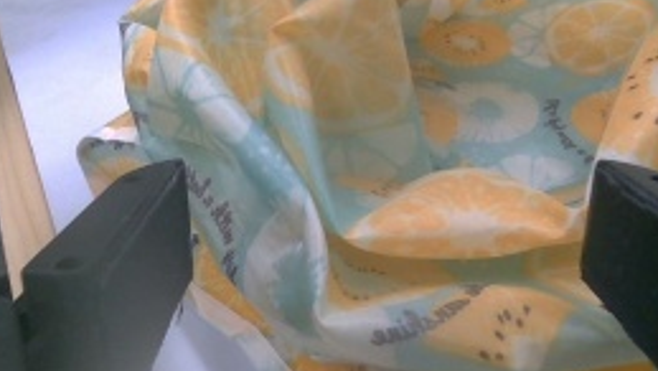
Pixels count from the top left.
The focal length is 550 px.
The distance between the lens and the cloth at (486, 69) is 25 cm.
The scene depth at the point at (16, 100) is 34 cm.
The distance from the camera to the point at (638, 141) is 11 cm.
As far as I can tell, the point at (478, 369) is 10 cm from the camera.
Of the point at (209, 189) and the point at (628, 268), the camera is farther from the point at (209, 189).
